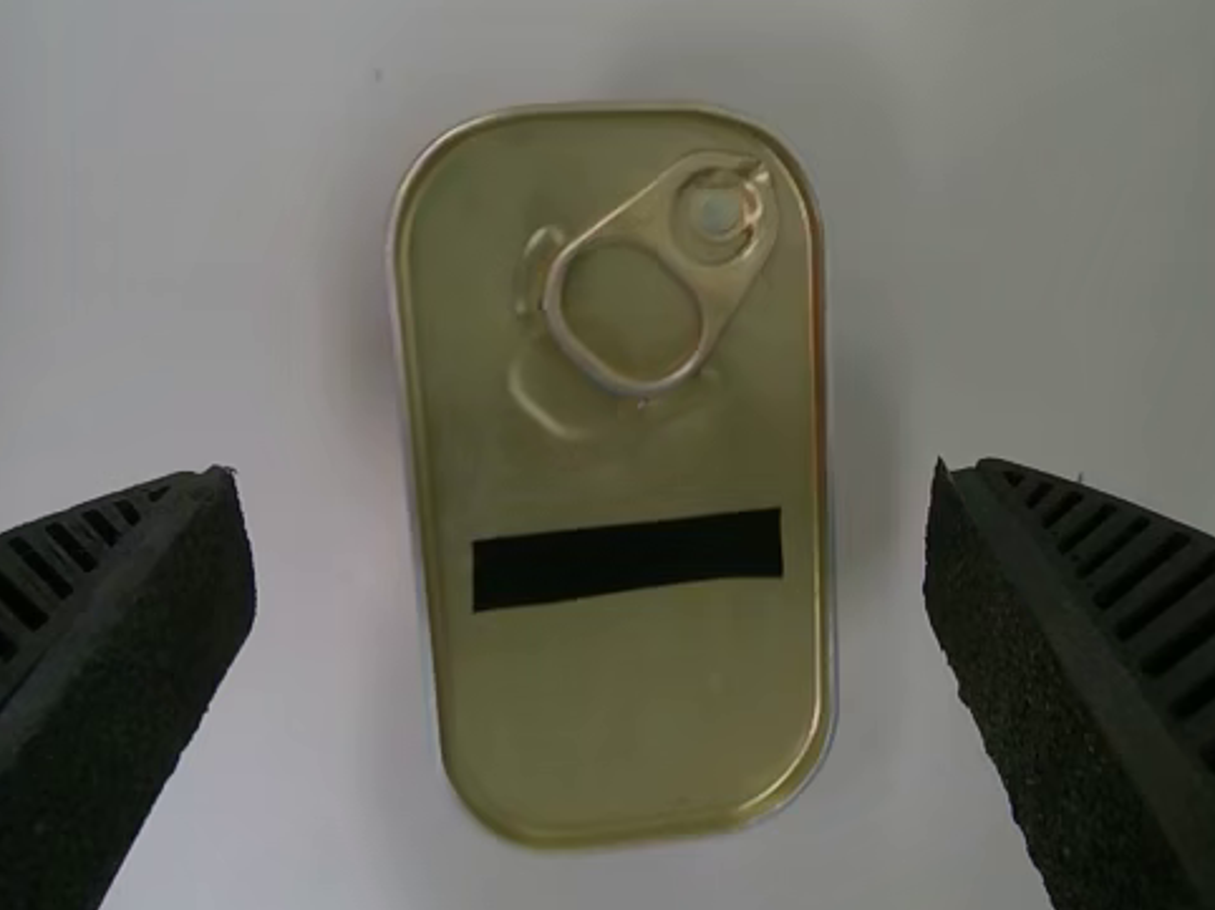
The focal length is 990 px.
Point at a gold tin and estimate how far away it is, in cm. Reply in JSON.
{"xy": [621, 734], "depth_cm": 13.6}
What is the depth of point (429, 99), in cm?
16.1
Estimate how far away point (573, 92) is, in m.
0.164
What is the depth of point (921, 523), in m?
0.188
